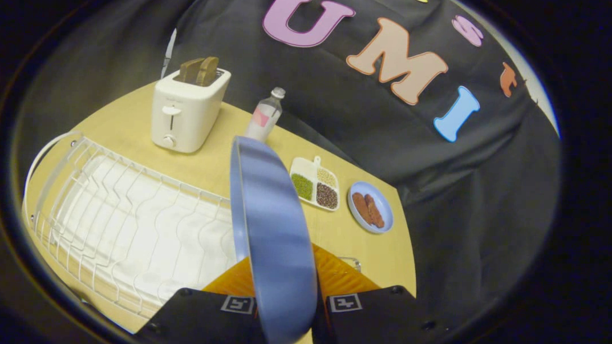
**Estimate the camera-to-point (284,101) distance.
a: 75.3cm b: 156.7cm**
a: 75.3cm

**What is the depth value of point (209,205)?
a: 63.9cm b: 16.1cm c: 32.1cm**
c: 32.1cm

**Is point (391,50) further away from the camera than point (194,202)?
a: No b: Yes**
b: Yes

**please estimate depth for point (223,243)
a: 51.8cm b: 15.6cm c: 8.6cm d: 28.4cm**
d: 28.4cm

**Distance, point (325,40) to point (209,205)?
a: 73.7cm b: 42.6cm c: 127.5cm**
a: 73.7cm

